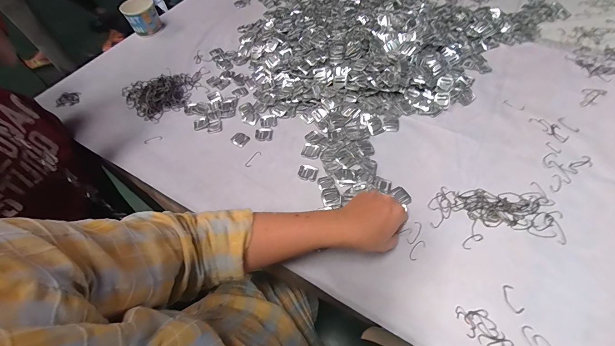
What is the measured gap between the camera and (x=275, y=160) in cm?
56.0

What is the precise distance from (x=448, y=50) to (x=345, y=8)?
10.85 inches

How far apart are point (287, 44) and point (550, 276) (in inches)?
26.89

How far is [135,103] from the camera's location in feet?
2.206

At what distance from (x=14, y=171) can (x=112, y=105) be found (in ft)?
0.819

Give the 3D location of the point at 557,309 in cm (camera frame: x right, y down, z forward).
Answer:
(33.7, 18.4, 38.4)

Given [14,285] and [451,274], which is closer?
[14,285]

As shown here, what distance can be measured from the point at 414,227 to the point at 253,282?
287mm

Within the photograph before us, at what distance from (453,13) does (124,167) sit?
0.874m

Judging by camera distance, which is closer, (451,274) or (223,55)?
(451,274)

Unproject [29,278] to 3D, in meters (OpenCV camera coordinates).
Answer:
(-0.158, 0.060, 0.162)

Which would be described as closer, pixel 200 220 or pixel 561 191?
pixel 200 220

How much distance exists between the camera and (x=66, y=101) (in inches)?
27.04

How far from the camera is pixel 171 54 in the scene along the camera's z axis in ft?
2.450

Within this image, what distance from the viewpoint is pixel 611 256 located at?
0.413 meters

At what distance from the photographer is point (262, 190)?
1.724 ft

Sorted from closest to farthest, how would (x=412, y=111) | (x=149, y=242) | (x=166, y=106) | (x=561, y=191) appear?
1. (x=149, y=242)
2. (x=561, y=191)
3. (x=412, y=111)
4. (x=166, y=106)

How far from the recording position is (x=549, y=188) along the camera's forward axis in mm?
479

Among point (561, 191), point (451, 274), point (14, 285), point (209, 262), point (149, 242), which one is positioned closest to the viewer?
point (14, 285)

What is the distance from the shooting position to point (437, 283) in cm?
41.1

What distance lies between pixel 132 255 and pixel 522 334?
46.7cm

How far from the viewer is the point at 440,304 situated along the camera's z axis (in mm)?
396

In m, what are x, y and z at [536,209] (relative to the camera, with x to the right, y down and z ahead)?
(0.368, 0.059, 0.459)
